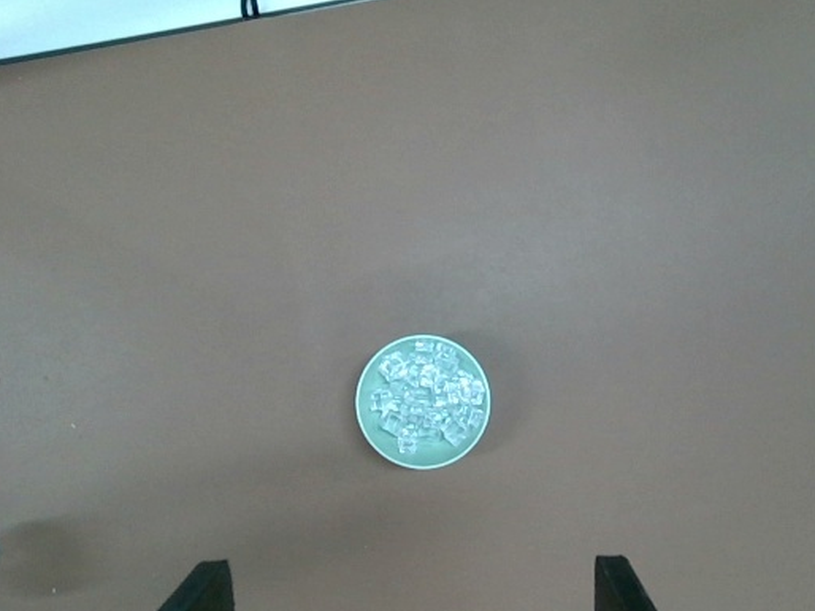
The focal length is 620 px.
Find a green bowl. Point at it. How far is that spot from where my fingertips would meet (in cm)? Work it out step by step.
Where the fingertips would meet: pixel (414, 568), depth: about 16.4 cm
Green bowl: pixel (432, 454), depth: about 63.7 cm
Forward = object depth - fingertip depth = 63.7 - 16.4 = 47.3 cm
Right of the fingertips: about -1.3 cm
Down from the fingertips: about 5.3 cm
Distance = sqrt(forward^2 + right^2 + down^2) = sqrt(47.3^2 + (-1.3)^2 + 5.3^2) = 47.6 cm
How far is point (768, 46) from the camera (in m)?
0.670
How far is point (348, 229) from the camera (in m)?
0.662
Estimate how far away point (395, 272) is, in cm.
66.4
